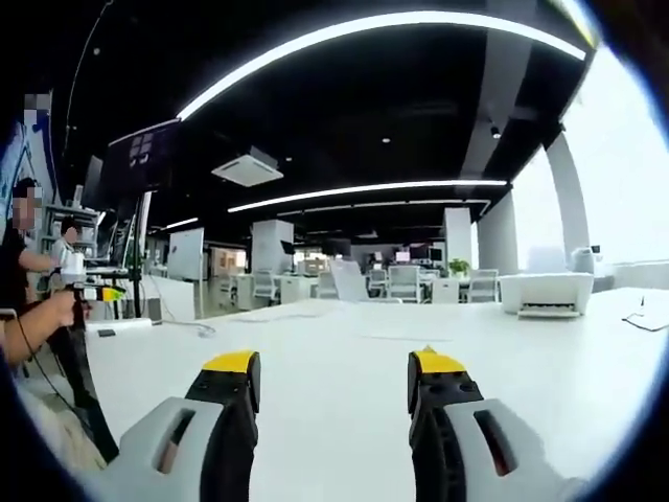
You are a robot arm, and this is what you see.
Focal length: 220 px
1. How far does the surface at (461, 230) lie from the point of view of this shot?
503cm
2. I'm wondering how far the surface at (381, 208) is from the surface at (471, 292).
332cm
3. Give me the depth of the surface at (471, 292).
264cm
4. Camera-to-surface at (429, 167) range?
350cm
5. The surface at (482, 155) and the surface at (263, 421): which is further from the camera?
The surface at (482, 155)
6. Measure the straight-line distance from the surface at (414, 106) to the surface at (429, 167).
167cm
